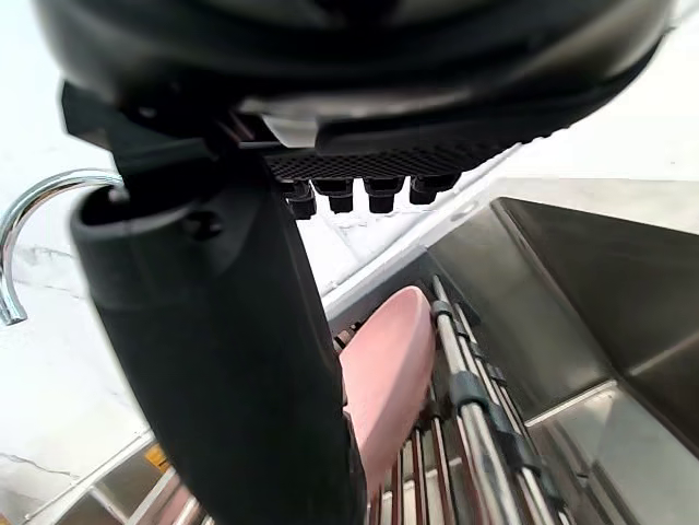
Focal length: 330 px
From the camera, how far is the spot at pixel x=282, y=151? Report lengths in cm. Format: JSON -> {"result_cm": 7.1}
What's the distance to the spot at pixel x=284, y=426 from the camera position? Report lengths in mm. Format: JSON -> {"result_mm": 60}
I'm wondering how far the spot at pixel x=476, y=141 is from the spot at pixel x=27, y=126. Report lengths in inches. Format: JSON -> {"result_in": 23.5}
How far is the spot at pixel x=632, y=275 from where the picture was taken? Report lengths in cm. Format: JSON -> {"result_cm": 17.9}
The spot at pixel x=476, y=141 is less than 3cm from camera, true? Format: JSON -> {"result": false}
